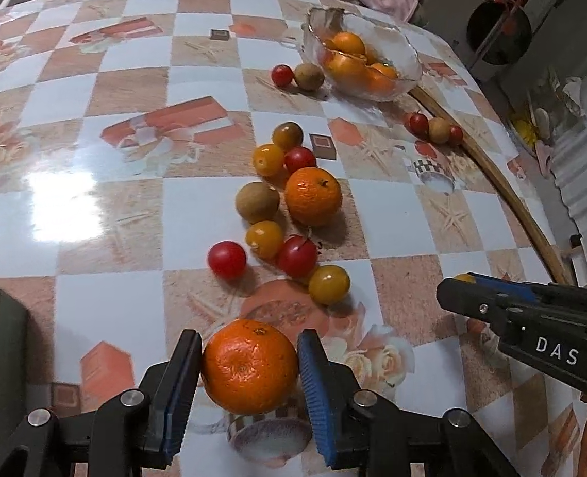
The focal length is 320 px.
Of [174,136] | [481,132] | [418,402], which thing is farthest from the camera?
[481,132]

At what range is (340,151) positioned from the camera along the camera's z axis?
245 millimetres

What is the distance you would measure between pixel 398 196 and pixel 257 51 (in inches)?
7.71

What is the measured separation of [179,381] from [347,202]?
17.4cm

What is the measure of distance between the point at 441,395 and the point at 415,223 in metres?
0.13

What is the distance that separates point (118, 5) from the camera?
272 millimetres

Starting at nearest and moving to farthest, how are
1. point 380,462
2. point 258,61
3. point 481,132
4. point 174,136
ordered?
point 380,462 < point 174,136 < point 258,61 < point 481,132

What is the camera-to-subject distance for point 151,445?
0.06 meters

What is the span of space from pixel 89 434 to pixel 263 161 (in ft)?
0.58

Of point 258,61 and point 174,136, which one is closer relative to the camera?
point 174,136

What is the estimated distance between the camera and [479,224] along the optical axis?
0.27m

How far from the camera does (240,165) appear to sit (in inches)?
8.30

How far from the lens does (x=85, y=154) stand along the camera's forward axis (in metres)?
0.18

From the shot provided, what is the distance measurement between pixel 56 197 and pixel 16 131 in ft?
0.30

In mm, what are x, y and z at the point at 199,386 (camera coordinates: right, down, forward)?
(-47, 77, 146)

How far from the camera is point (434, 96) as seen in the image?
34.6 cm

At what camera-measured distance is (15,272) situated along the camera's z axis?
135 mm

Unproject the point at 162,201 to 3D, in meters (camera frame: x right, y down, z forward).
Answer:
(-0.080, -0.023, 0.183)

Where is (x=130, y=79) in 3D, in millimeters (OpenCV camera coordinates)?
(-133, -139, 220)

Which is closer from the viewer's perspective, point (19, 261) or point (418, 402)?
point (19, 261)

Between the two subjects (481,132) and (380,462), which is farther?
(481,132)

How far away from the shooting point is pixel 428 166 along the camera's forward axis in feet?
0.90

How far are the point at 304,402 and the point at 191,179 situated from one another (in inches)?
6.00
